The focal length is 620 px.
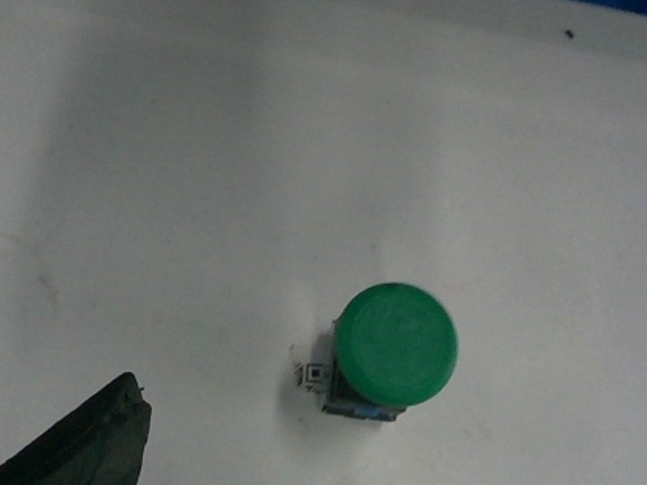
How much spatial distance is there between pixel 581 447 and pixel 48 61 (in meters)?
0.289

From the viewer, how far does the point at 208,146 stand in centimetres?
28.2

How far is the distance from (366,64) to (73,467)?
0.266 m

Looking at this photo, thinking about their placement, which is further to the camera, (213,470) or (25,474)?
(213,470)

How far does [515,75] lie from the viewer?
0.322 metres

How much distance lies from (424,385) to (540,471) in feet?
0.341

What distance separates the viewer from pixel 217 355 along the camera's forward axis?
24.7 cm

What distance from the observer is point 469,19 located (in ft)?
1.089

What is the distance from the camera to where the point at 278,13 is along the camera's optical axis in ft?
1.035

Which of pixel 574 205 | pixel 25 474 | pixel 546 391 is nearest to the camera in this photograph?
pixel 25 474

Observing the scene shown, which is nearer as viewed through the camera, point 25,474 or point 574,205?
point 25,474

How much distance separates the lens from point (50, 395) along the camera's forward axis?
0.768ft

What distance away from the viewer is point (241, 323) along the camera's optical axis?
253mm

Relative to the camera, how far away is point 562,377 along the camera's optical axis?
263 mm

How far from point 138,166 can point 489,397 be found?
180 mm

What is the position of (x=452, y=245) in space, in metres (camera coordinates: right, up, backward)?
(0.059, -0.002, -0.280)

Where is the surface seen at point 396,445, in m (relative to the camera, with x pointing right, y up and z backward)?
(0.029, -0.081, -0.243)

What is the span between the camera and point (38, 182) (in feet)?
0.871

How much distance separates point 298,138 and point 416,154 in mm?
56

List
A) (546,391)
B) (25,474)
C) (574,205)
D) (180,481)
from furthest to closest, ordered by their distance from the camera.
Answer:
1. (574,205)
2. (546,391)
3. (180,481)
4. (25,474)

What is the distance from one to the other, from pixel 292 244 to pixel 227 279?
32 mm

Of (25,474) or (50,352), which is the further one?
(50,352)

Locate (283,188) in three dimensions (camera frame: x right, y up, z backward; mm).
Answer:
(-18, 24, -278)
